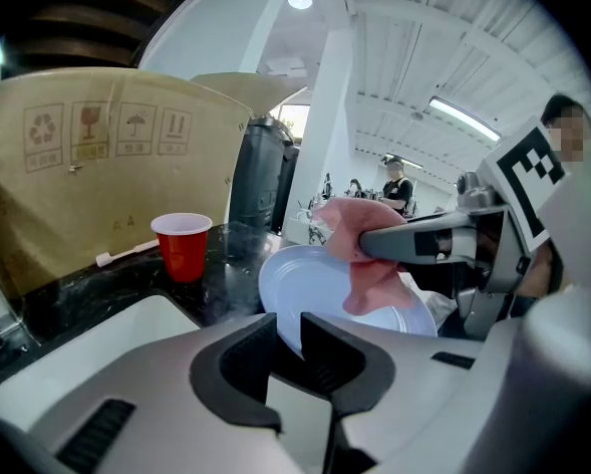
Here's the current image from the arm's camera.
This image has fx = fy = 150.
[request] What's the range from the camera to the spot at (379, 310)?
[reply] The distance between the lens and the spot at (379, 310) is 0.207 m.
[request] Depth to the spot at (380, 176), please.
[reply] The camera sees the spot at (380, 176) at a depth of 4.468 m.
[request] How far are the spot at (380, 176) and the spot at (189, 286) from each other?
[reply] In the real scene, the spot at (380, 176) and the spot at (189, 286) are separated by 5.610 m, point to point.
